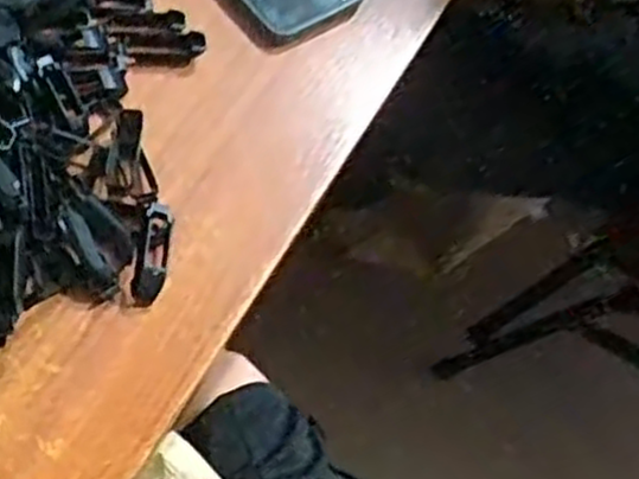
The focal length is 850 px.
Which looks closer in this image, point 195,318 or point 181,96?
point 195,318

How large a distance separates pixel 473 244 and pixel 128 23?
60.1 cm

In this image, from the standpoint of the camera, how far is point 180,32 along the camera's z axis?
21.37 inches

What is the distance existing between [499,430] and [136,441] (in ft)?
2.709

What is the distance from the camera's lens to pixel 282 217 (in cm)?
50.6

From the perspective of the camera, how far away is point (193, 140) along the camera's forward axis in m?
0.515

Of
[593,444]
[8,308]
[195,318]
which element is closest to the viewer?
[8,308]

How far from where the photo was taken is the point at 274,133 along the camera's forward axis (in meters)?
0.529

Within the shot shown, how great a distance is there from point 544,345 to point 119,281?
0.714 metres

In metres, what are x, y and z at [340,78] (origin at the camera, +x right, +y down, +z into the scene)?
(0.009, -0.102, 0.565)

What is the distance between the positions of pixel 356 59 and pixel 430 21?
0.062m

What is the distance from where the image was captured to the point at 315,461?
22.11 inches

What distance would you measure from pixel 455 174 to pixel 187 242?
22.14 inches

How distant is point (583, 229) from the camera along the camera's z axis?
937 millimetres

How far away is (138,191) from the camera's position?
478 mm

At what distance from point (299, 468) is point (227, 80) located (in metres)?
0.249

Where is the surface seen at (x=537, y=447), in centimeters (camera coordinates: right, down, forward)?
(25.3, 25.8, 116.0)

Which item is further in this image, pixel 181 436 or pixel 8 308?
pixel 181 436

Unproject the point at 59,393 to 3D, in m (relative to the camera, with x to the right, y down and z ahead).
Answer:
(-0.133, 0.080, 0.420)

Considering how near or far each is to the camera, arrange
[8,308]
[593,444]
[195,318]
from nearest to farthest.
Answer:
[8,308] < [195,318] < [593,444]

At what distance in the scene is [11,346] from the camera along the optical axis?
0.426 m

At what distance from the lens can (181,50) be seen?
1.762ft
